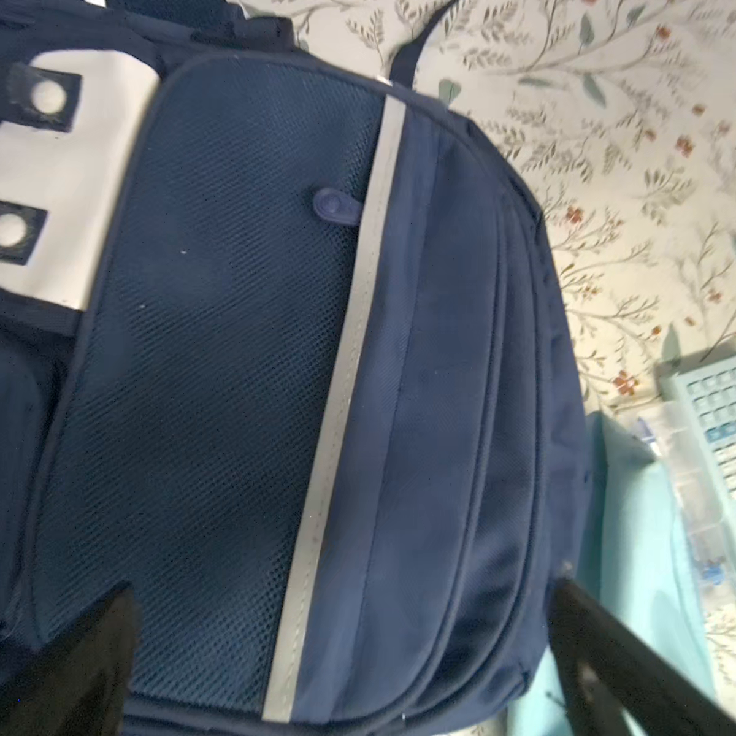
Moving the navy backpack at 162,330 over to the navy strap at 403,70 requires a horizontal shift in the frame to the right.
Sliding the navy strap at 403,70 over to the navy backpack at 162,330 would move it in the image in this vertical direction: down.
the depth move for the navy backpack at 162,330 to reach the navy strap at 403,70, relative to the camera, is farther
